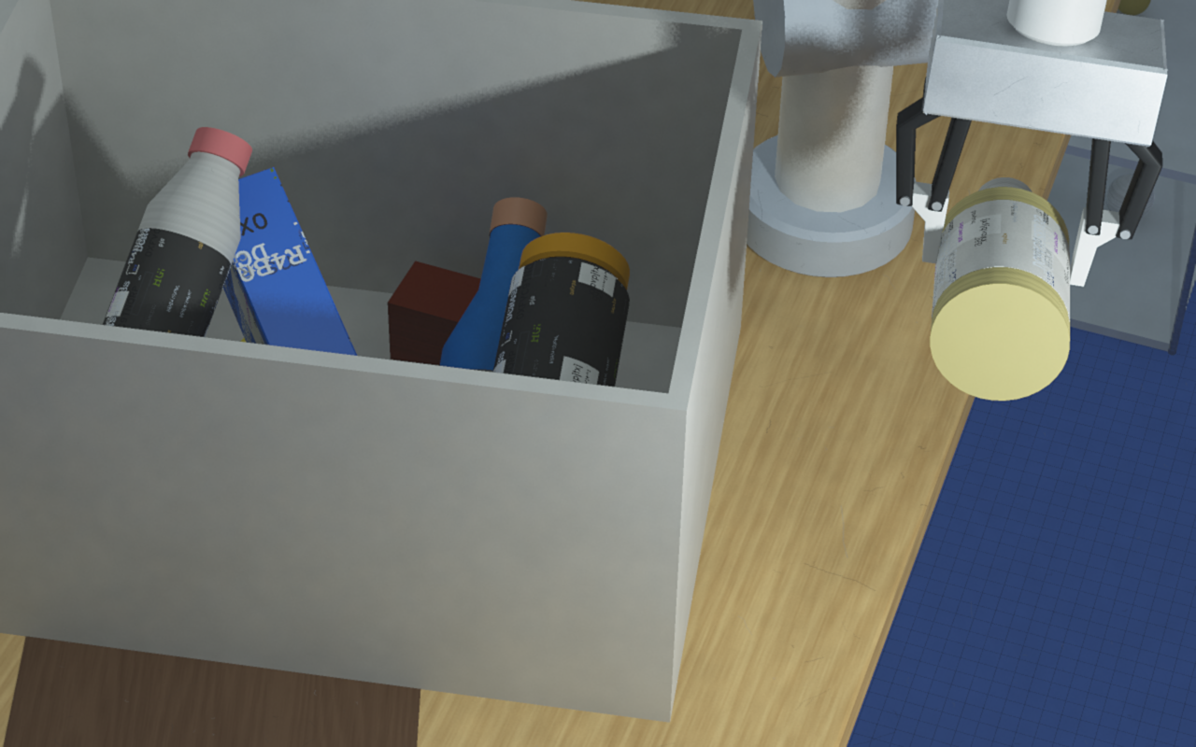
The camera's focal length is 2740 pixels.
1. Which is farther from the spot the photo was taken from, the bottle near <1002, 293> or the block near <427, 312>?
the block
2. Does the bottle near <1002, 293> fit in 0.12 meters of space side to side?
yep
